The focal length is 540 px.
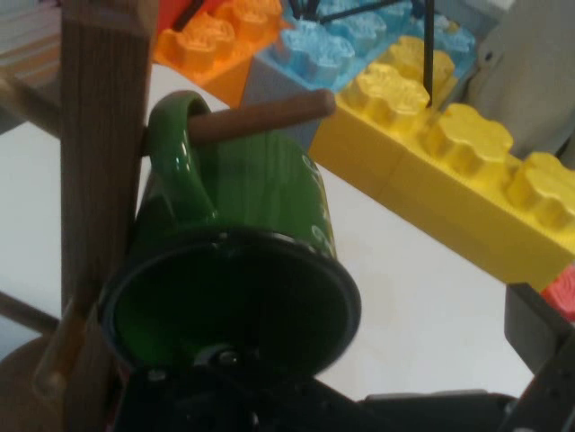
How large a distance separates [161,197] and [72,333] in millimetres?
55

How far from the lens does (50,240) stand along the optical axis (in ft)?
1.489

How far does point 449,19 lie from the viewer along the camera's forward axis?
4.080 ft

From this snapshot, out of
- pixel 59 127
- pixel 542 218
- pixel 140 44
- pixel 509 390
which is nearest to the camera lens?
pixel 140 44

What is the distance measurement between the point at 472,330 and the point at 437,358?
0.189 ft

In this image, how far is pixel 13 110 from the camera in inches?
6.36

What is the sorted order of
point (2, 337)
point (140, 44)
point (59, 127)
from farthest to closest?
point (2, 337), point (59, 127), point (140, 44)

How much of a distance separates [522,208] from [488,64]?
0.401 m

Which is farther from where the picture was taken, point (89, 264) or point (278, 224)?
point (89, 264)

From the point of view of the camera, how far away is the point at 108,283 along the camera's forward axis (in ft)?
0.583

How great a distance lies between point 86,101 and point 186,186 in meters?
0.037

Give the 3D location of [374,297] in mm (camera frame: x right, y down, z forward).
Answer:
(81, 78, 517)

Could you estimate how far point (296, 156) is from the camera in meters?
0.218

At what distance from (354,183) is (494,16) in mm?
559

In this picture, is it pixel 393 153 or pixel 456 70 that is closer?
pixel 393 153

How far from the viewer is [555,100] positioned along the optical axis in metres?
1.040

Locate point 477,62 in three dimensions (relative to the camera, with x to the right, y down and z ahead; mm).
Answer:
(397, -321, 1152)

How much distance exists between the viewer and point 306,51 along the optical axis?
35.89 inches

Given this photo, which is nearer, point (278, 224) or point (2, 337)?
point (278, 224)

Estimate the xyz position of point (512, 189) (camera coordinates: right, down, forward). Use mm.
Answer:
(355, -41, 868)

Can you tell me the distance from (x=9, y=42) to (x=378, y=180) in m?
0.585

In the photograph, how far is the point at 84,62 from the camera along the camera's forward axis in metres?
0.146

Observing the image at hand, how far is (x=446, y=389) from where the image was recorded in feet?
1.551
